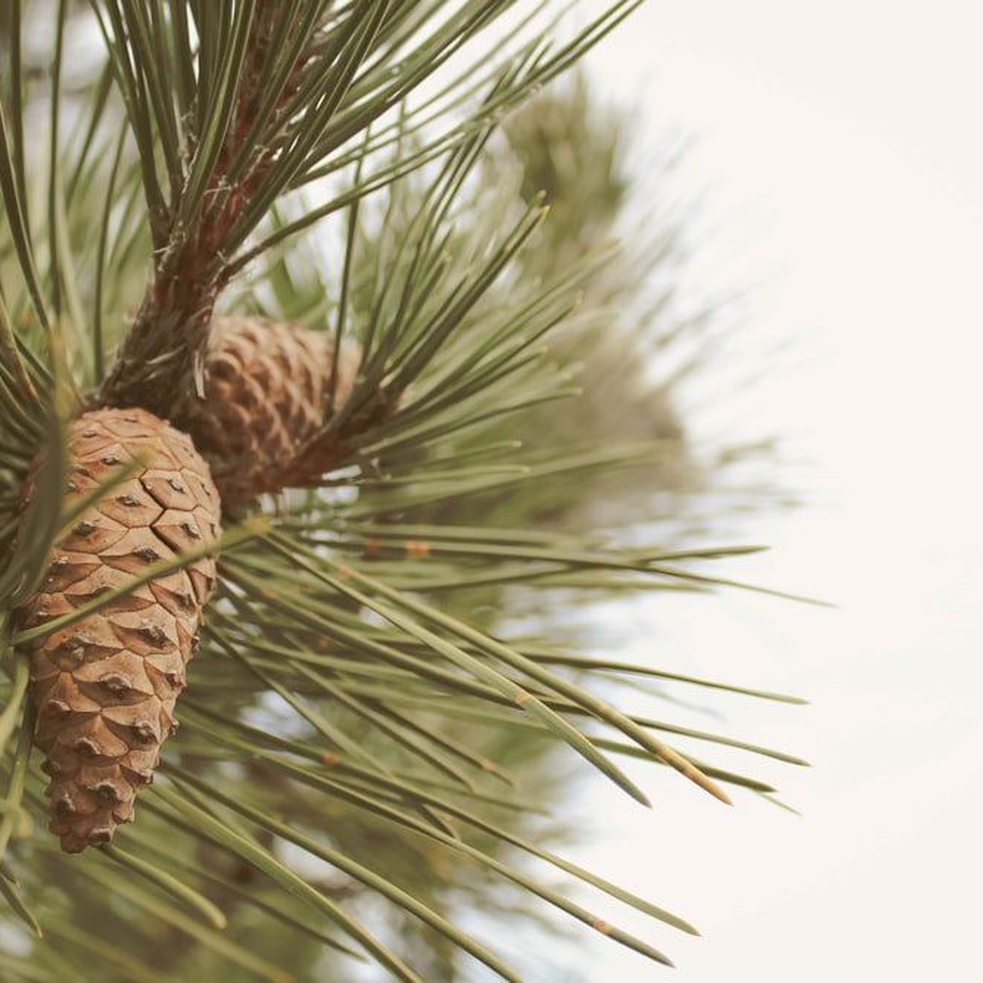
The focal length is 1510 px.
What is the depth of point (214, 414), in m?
0.283
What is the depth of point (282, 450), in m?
0.294
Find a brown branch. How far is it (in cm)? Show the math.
Pixel: (204, 249)
Edges: (142, 406), (277, 5)
Apparent span = √((277 - 142)² + (406 - 5)²) = 423 px
Physical span ≈ 7.3 cm
Distance from the camera = focal length × physical span / apparent span = 1510 × 7.3 / 423 = 26.1 cm
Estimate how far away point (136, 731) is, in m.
0.228
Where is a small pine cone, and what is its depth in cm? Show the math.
Pixel: (128, 635)
Edges: (84, 848), (151, 414)
Apparent span = √((151 - 84)² + (848 - 414)²) = 439 px
Physical span ≈ 6.7 cm
Distance from the camera = focal length × physical span / apparent span = 1510 × 6.7 / 439 = 23.0 cm
